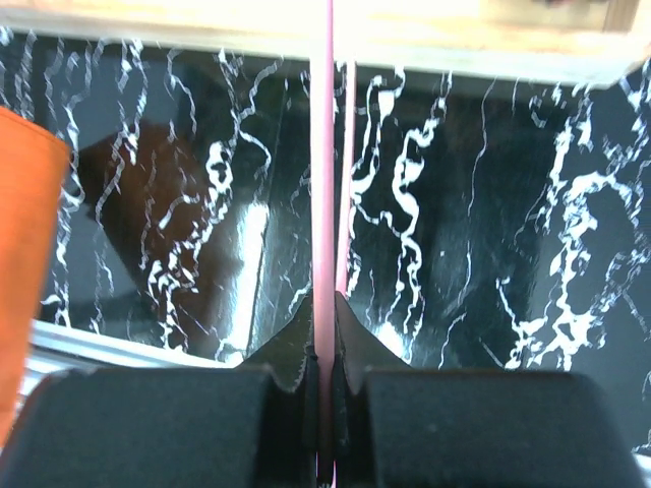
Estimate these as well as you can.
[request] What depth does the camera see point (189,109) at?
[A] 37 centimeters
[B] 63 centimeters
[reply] A
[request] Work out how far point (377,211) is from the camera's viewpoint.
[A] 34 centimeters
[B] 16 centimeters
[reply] A
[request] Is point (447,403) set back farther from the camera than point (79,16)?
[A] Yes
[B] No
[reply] B
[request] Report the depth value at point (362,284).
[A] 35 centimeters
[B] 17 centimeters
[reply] A
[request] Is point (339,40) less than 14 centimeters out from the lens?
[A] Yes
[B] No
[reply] B
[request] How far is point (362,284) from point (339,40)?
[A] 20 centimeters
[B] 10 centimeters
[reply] A
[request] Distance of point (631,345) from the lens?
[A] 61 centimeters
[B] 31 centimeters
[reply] B
